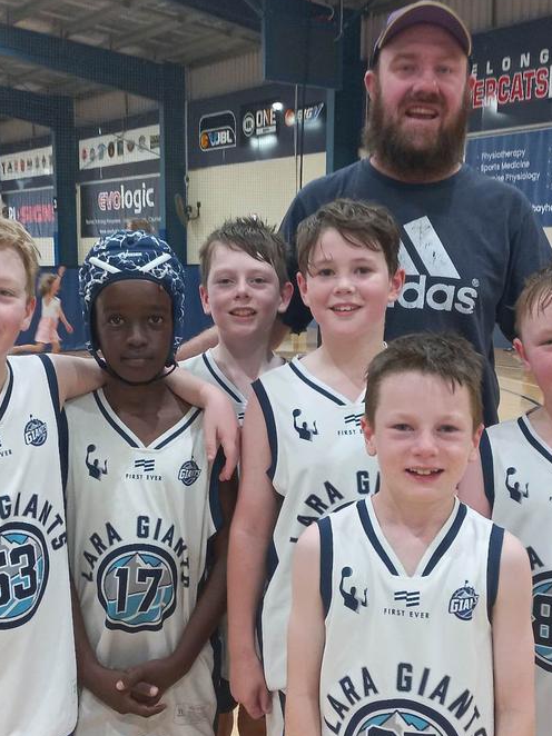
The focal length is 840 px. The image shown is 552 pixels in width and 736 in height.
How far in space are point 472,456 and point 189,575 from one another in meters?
0.66

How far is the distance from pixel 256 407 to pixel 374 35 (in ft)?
37.9

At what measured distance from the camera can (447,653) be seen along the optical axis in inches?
51.6

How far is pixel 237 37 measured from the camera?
14036mm

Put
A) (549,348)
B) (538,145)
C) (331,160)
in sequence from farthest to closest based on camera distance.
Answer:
(331,160) → (538,145) → (549,348)

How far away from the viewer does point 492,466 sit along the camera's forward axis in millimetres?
1596

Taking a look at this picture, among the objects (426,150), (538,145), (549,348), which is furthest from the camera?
(538,145)

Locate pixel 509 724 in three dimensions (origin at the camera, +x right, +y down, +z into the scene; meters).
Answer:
(0.37, 0.57, 1.32)

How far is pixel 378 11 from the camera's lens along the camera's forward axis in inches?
483

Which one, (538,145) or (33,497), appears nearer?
(33,497)

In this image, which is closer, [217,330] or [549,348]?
[549,348]

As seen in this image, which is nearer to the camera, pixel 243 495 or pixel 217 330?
pixel 243 495

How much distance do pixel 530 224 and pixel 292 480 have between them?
871 mm

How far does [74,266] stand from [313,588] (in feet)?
55.6

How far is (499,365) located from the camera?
407 inches

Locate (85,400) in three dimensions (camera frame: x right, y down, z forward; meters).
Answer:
(-0.40, 0.07, 1.79)

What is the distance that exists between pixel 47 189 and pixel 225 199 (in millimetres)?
5996

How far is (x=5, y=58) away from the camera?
15.8 meters

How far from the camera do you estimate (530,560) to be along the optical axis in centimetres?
152

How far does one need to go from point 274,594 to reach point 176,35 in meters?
14.2

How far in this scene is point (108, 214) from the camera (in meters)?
18.0

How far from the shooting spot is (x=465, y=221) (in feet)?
6.42

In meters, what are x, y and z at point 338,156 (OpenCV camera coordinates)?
(0.93, -3.12, 12.63)
